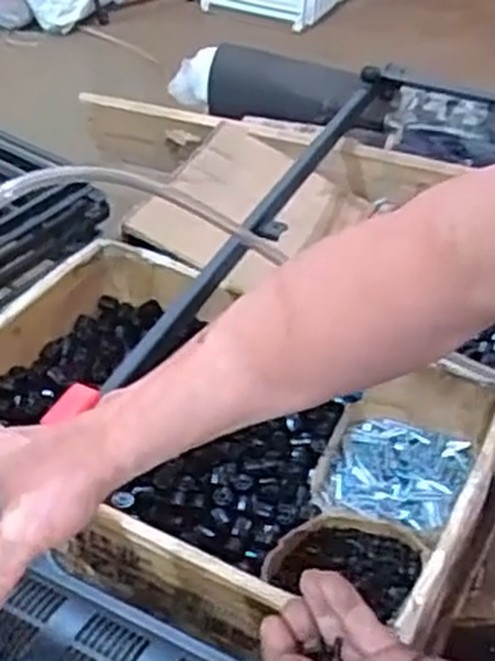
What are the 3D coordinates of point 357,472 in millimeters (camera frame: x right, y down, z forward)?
(116, 152, 927)

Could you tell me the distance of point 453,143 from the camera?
1220 mm

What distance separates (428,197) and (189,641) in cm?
33.4

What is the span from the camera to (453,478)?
0.902 m

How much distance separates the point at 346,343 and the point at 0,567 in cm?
22.5

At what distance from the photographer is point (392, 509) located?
0.889 meters

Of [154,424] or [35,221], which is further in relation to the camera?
[35,221]

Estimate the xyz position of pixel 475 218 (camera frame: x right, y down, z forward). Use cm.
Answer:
(11.8, -5.8, 45.9)

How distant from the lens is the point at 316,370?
496 mm

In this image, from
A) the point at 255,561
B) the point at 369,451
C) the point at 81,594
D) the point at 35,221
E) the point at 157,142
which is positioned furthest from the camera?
the point at 35,221

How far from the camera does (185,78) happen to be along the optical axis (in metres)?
1.483

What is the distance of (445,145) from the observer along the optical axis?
4.005 feet

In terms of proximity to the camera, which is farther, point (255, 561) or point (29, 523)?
point (255, 561)

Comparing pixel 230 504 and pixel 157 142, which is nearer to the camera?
pixel 230 504

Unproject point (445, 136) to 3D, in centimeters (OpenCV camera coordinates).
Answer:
(27.3, -27.0, 122.5)

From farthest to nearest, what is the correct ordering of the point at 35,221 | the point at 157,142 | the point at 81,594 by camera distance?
the point at 35,221, the point at 157,142, the point at 81,594

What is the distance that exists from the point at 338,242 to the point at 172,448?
0.499 ft

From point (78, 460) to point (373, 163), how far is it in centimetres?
81.8

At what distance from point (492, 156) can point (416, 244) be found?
2.608 feet

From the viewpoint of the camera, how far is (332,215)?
1210 mm

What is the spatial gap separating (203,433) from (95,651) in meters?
0.198

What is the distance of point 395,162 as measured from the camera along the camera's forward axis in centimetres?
119.2

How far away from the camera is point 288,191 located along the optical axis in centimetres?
106.7
